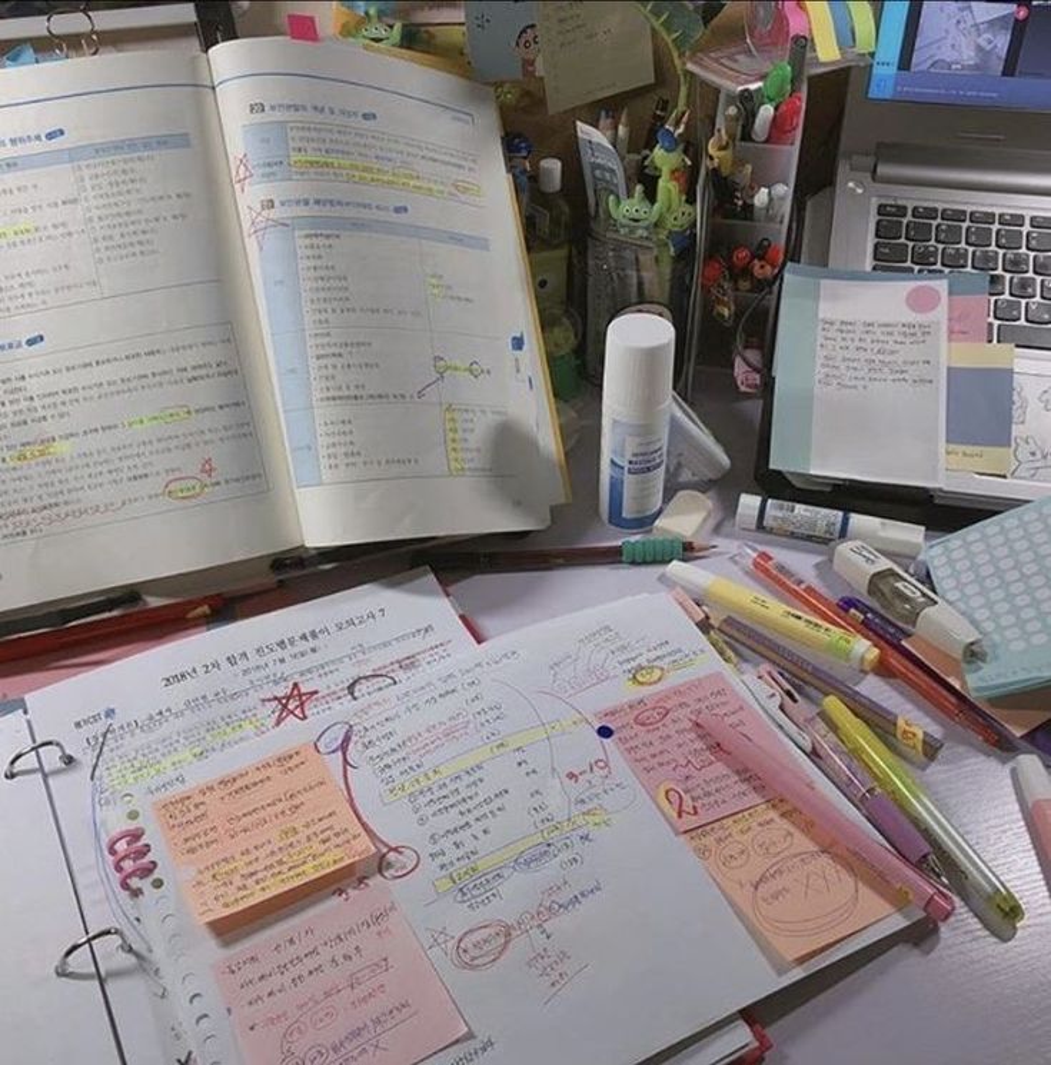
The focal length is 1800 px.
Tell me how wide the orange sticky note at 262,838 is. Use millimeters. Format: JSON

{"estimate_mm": 74}

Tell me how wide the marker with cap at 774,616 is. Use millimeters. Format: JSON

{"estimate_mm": 12}

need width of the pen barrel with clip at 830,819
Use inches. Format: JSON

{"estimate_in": 0.4}

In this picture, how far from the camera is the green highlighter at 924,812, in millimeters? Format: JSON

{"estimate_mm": 750}

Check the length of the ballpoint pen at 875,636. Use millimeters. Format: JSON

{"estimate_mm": 154}

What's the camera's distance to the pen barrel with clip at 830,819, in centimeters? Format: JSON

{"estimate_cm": 73.9}

